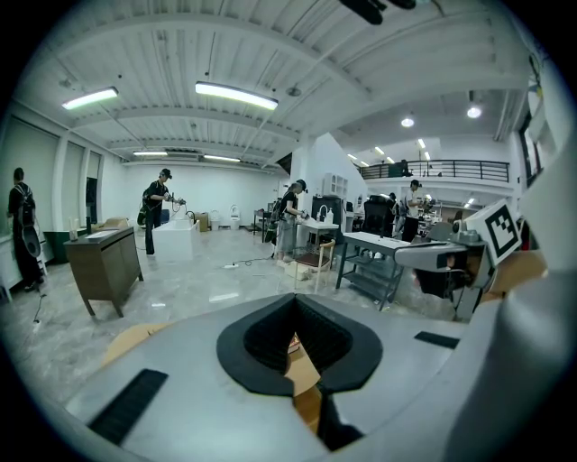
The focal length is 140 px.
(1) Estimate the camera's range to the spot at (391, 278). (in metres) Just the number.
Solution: 1.14
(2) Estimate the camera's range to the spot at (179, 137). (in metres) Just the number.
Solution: 2.86
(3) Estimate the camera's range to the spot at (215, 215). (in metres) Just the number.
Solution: 5.11
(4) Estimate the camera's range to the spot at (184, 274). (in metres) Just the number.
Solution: 1.69
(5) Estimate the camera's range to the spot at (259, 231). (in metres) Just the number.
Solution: 5.14
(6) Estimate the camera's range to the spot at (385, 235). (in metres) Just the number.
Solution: 2.29
